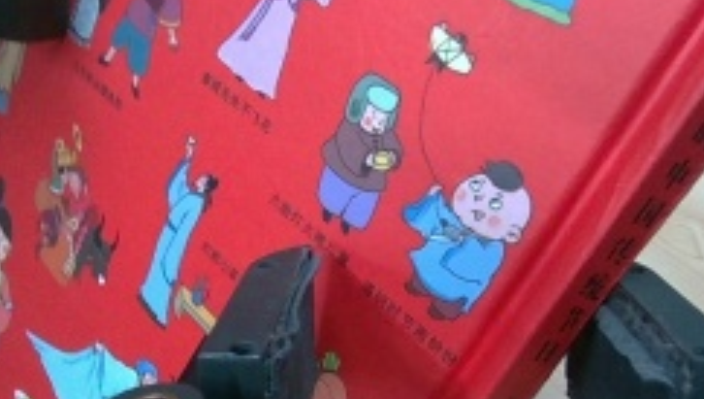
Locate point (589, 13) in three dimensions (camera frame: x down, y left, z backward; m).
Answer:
(-0.020, -0.026, -0.070)

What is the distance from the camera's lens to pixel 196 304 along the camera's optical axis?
11.0cm

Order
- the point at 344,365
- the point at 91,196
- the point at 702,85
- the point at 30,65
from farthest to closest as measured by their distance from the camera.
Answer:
the point at 30,65 > the point at 91,196 > the point at 344,365 > the point at 702,85

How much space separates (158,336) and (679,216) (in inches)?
10.59

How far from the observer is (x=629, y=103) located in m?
0.067

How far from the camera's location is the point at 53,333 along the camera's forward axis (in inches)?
6.01

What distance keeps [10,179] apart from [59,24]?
4.6 cm

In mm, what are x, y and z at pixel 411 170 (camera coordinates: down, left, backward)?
(-4, -8, -83)

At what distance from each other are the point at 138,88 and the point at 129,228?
27 millimetres

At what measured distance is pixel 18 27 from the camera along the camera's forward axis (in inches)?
5.42

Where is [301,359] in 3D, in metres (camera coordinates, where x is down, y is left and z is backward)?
(0.019, 0.006, -0.075)

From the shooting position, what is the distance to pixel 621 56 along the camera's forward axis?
68 millimetres

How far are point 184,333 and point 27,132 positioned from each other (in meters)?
0.081

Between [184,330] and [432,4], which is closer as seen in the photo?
[432,4]

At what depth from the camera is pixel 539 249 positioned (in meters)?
0.072

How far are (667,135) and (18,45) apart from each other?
0.506 ft

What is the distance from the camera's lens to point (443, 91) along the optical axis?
80mm

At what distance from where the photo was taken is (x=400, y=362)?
0.273ft

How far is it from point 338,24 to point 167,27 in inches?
1.54

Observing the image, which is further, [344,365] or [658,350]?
[344,365]

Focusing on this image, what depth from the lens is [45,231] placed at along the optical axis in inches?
6.23

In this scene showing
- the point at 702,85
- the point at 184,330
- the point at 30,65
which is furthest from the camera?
the point at 30,65

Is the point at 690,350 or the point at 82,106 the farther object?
the point at 82,106
